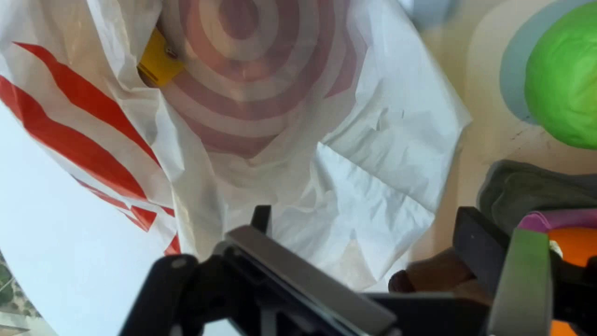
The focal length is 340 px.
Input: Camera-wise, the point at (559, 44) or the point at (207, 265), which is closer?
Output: point at (207, 265)
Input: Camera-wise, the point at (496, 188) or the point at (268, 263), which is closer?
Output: point at (268, 263)
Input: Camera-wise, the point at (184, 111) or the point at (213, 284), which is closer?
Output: point at (213, 284)
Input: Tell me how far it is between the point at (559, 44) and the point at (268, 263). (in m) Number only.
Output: 0.192
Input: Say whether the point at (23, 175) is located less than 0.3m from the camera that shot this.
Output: nope
